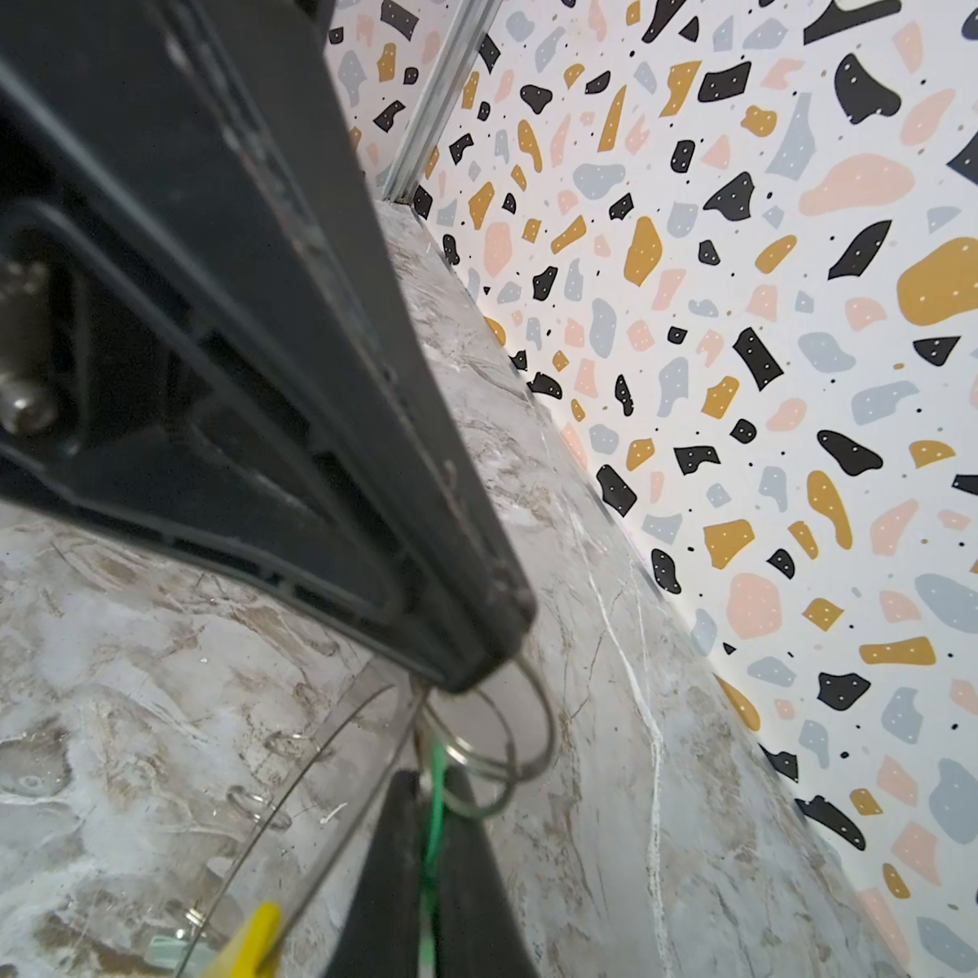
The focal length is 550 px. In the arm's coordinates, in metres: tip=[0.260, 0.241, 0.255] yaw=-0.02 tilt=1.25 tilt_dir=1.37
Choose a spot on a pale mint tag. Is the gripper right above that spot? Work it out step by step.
Pale mint tag: at (166, 944)
Going straight down, the gripper lands at: (175, 933)
Offset right in the image: about -0.003 m
Offset up in the image: about -0.004 m
Image right, in the arm's axes = (cos(yaw), sin(yaw)) = (cos(-0.02), sin(-0.02)) = (1.000, -0.020)
Image up, in the arm's axes = (-sin(yaw), cos(yaw)) = (0.020, 1.000)
Move = offset right * image right + offset up * image up = -0.003 * (1.000, -0.020) + (-0.004) * (0.020, 1.000) = (-0.003, -0.004) m
New position = tip + move = (0.260, 0.241) + (-0.003, -0.004) = (0.257, 0.237) m
Distance to move = sqrt((-0.003)^2 + (-0.004)^2) = 0.005 m
Lined up (within 0.02 m)? 0.005 < 0.02, so yes
